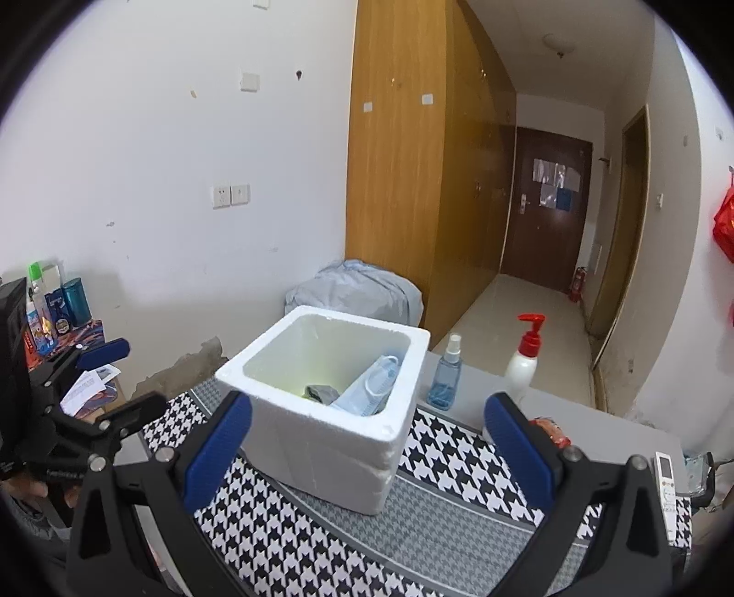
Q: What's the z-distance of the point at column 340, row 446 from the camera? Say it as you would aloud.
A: eight inches
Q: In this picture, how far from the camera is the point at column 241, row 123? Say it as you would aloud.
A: thirty-five inches
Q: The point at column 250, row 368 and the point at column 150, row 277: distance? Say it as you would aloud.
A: thirty-six inches
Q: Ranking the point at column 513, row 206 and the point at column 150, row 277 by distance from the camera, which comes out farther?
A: the point at column 513, row 206
